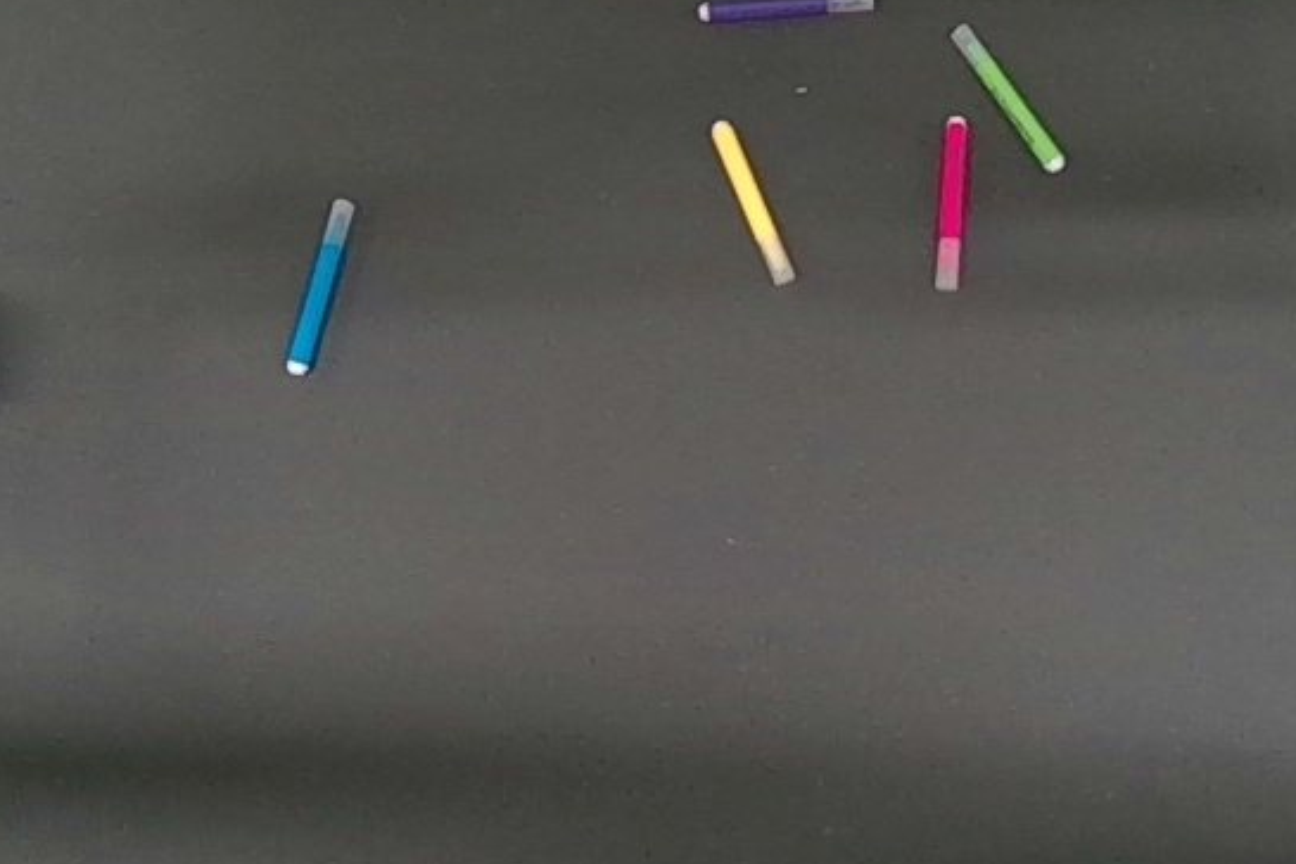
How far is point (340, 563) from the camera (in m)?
1.048
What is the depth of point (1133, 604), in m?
1.015
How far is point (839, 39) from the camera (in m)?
1.167
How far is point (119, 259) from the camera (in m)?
1.131
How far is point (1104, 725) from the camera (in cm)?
99.0
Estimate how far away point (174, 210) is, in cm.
114.5
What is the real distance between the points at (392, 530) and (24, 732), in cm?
26.7
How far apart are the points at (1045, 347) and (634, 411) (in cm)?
28.9
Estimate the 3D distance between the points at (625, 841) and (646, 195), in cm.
44.2
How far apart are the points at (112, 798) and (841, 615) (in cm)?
48.6
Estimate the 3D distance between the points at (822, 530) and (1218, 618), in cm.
26.2
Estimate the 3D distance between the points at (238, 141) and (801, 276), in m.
0.434
